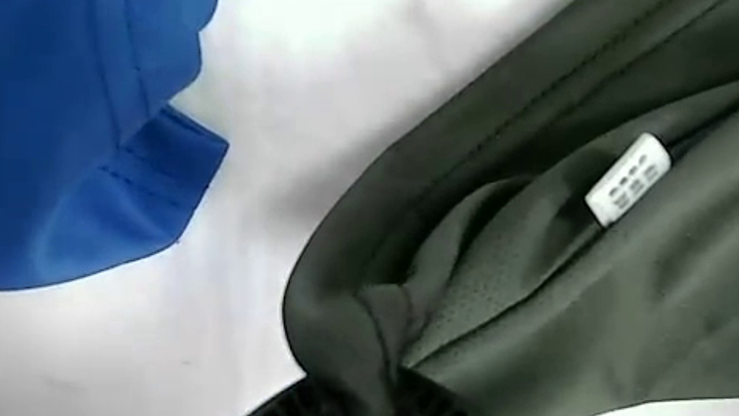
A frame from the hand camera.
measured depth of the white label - 14.9 centimeters
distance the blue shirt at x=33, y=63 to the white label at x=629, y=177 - 11.6 centimeters
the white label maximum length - 1.9 centimeters
